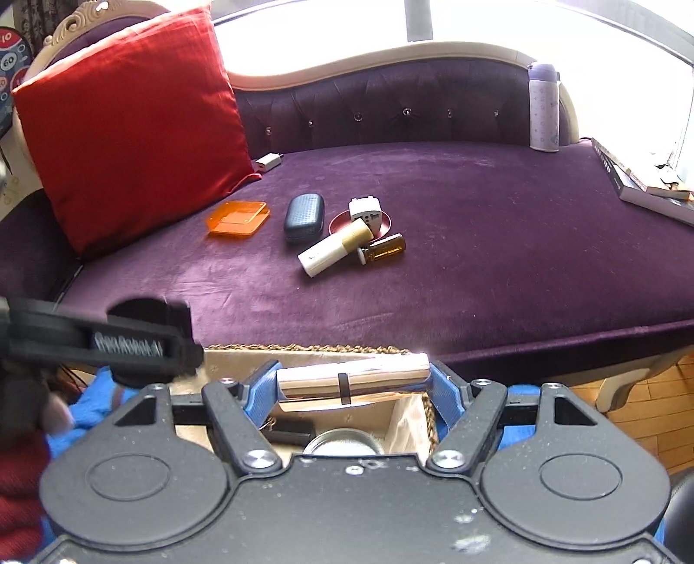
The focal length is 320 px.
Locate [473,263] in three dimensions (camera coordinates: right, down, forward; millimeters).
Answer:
(127, -26, 339)

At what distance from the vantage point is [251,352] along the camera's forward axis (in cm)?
30.0

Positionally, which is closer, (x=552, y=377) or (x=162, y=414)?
(x=162, y=414)

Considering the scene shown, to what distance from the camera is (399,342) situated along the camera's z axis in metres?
0.294

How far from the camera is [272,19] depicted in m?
0.632

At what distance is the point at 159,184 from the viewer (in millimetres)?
448

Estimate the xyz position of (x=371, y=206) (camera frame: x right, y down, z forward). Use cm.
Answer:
(1.6, -9.4, 36.8)

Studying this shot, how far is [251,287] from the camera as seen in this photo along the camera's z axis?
14.01 inches

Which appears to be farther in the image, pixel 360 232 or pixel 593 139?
pixel 593 139

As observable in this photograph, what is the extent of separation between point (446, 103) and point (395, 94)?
105 mm

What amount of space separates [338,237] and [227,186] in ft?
0.984

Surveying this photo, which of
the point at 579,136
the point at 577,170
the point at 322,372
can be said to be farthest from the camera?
the point at 579,136

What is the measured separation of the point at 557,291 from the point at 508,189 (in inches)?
8.04

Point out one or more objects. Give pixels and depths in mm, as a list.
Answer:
- lilac flask (544,106): 479 mm
- small white charger (269,162): 567 mm
- red cushion (129,126): 375 mm
- round tin (342,440): 291 mm
- pale metallic tube (353,375): 126 mm

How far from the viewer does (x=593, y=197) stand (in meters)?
0.405

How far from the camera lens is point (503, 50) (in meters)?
0.487

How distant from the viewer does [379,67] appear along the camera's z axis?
21.21 inches

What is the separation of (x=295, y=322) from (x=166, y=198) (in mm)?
351
